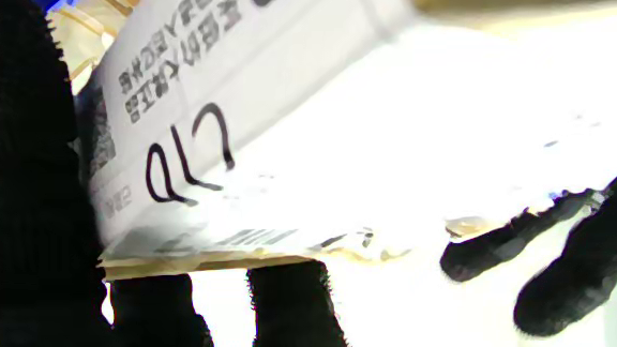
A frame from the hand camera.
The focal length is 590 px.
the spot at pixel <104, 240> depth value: 9.1 centimetres
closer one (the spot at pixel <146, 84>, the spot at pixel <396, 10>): the spot at pixel <396, 10>
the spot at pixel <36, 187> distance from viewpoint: 8.6 centimetres
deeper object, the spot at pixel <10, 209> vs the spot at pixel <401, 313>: the spot at pixel <401, 313>
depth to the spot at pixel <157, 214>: 8.3 centimetres
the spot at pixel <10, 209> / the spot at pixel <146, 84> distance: 3.0 centimetres
